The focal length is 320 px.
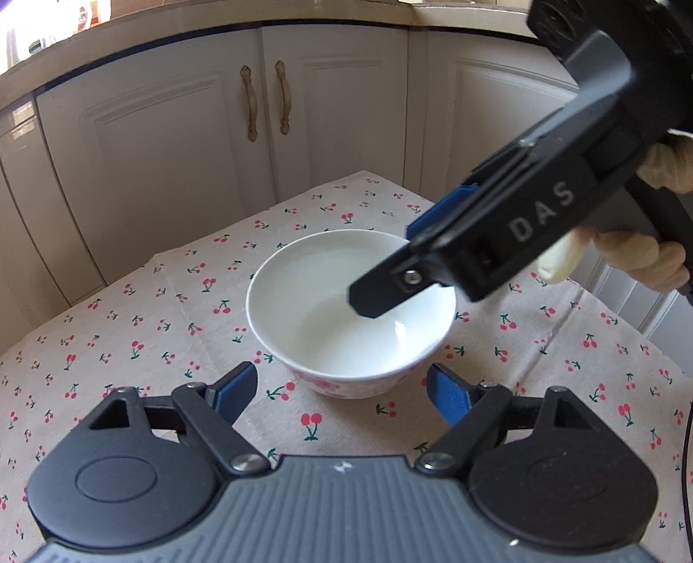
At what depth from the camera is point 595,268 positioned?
515 millimetres

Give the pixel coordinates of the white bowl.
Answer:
[347, 312]

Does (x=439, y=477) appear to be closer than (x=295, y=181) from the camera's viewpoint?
Yes

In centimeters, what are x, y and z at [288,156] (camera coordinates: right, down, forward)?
(-10.8, -26.3, 58.8)

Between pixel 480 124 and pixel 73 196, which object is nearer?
pixel 73 196

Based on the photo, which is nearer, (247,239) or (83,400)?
(83,400)

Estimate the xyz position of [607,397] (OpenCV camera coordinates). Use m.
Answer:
(0.183, 0.074, 0.158)

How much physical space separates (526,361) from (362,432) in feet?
0.39

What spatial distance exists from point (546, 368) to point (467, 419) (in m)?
0.15

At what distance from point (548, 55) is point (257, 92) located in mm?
538

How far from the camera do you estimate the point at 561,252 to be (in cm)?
12.1

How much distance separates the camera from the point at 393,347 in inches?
8.16

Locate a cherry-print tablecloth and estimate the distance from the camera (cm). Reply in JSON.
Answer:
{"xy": [130, 347], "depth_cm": 21.1}

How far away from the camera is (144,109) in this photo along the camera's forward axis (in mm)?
370

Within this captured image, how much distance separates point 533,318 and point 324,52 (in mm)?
582

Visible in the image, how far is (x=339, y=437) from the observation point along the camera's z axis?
0.17 meters

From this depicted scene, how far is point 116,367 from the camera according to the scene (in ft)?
0.65

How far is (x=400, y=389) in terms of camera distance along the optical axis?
18.6cm

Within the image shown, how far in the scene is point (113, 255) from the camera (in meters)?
0.46
